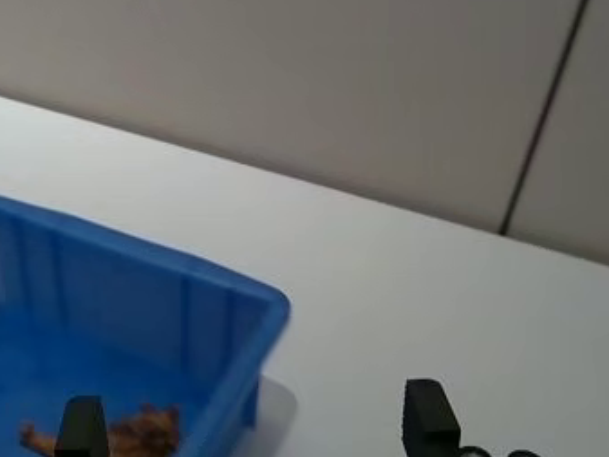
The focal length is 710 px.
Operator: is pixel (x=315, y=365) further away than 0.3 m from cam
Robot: yes
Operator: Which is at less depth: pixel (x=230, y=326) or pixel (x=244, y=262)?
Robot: pixel (x=230, y=326)
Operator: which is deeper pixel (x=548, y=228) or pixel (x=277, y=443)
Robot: pixel (x=548, y=228)
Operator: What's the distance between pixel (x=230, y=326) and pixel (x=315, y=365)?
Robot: about 0.072 m
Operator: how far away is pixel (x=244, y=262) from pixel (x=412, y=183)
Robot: about 0.142 m
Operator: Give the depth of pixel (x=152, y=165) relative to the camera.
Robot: about 0.517 m
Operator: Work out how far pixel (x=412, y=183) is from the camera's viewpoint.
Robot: about 0.513 m
